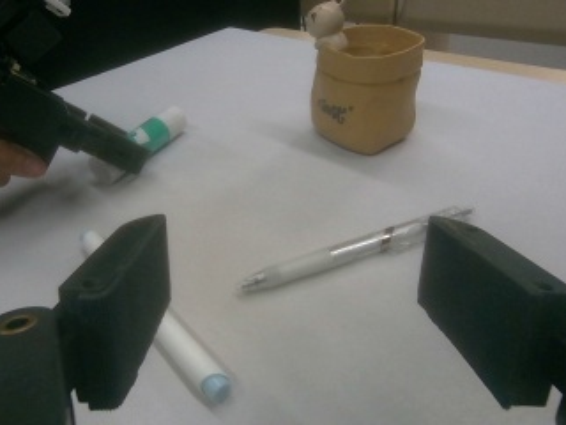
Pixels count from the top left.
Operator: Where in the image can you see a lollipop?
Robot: Not in frame.
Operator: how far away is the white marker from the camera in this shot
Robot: ~17.4 cm.
